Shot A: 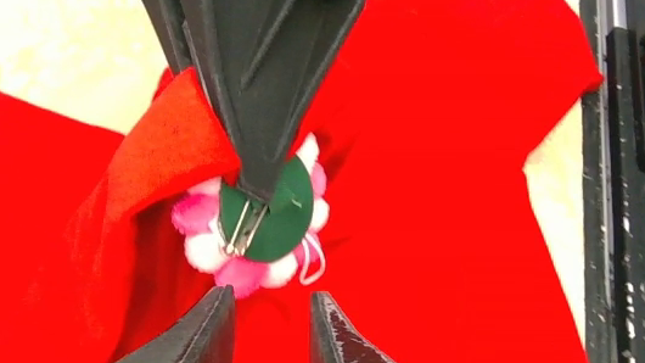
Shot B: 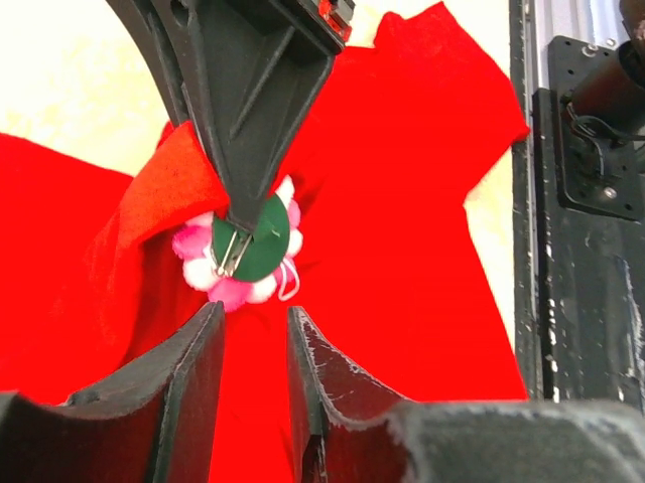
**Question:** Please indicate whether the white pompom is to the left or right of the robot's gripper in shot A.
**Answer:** left

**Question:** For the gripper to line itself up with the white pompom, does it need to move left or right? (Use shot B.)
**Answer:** left

